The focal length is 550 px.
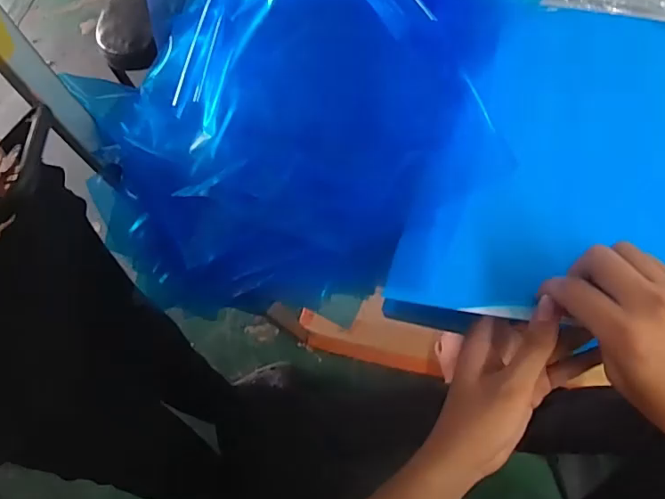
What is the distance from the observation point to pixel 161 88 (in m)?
0.466

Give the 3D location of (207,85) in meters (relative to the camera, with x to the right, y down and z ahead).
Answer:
(-0.107, -0.134, 0.438)

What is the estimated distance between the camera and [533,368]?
12.18 inches

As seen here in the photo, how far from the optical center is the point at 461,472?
0.326m

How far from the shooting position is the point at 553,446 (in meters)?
0.837

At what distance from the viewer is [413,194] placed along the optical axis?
0.389 metres

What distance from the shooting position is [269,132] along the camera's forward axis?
0.421 m

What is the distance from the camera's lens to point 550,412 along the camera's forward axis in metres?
0.812

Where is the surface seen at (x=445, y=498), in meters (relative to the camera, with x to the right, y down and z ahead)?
(0.070, 0.169, 0.333)

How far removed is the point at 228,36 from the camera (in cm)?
43.7

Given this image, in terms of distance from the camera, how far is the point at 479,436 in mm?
315
